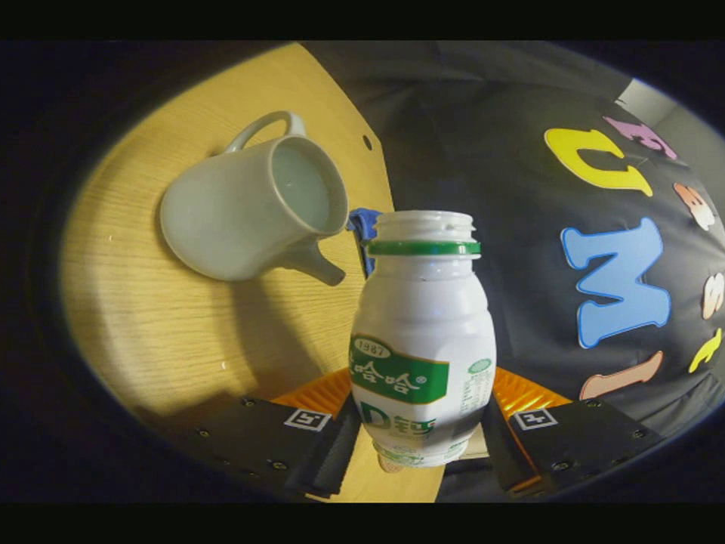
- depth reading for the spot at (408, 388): 0.07 metres
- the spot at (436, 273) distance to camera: 0.07 metres
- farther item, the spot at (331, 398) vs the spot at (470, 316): the spot at (331, 398)
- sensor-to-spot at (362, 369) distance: 0.08 metres
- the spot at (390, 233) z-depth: 0.08 metres
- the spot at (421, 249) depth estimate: 0.07 metres
